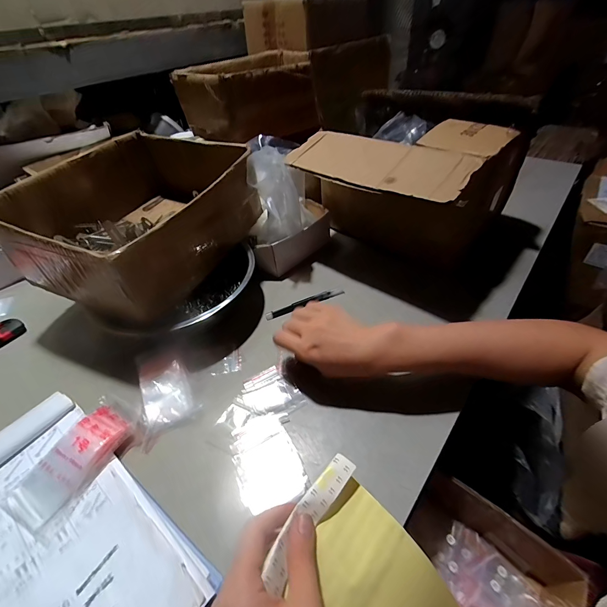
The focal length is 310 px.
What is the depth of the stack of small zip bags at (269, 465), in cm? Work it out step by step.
Edges: (250, 419), (284, 502)
Real size across the line of sight ≈ 10.0 cm
Apparent size = √((284 - 250)² + (502 - 419)²) = 90 px
Depth = focal length · real size / apparent size = 310 · 10.0 / 90 = 34.4 cm
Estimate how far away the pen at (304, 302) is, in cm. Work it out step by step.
Edges: (265, 318), (343, 290)
Real size across the line of sight ≈ 13.7 cm
Apparent size = √((343 - 265)² + (318 - 290)²) = 83 px
Depth = focal length · real size / apparent size = 310 · 13.7 / 83 = 51.2 cm
